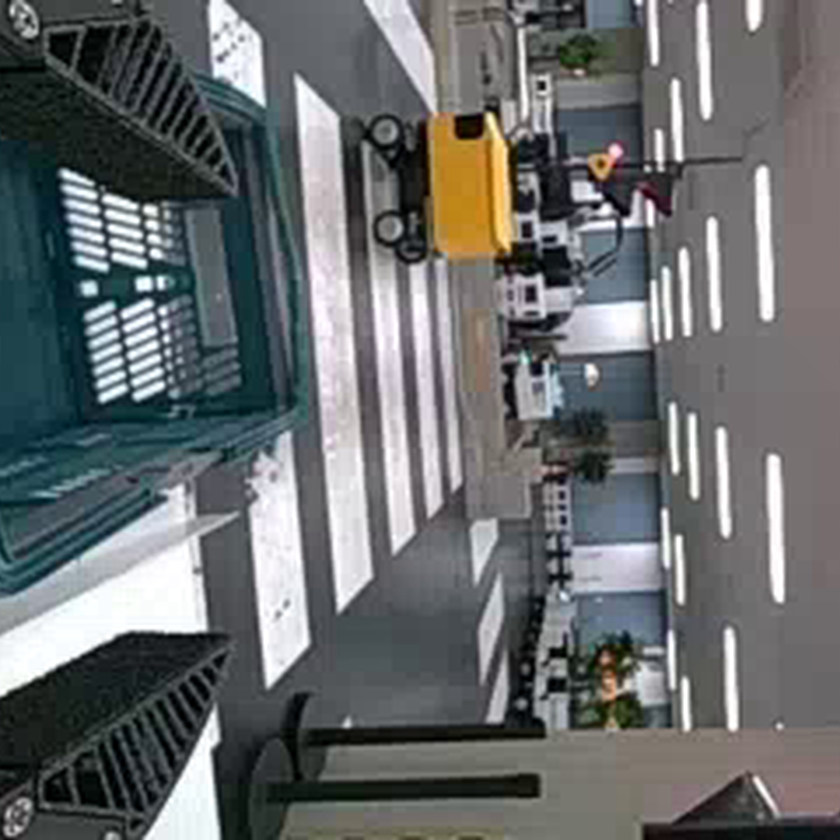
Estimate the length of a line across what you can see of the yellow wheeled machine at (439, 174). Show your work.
True size ≈ 71.8 cm
Edge pixels: (437, 118), (442, 254)
Apparent size = √((442 − 437)² + (254 − 118)²) = 136 px
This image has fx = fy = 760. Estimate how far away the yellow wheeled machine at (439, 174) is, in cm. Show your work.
Depth = focal length × true size / apparent size = 760 × 71.8 / 136 = 401.2 cm
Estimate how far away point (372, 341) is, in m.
3.979
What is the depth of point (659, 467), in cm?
1326.7
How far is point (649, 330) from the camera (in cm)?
1325.3
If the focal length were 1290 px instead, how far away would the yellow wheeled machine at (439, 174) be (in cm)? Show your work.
Depth = focal length × true size / apparent size = 1290 × 71.8 / 136 = 681.0 cm
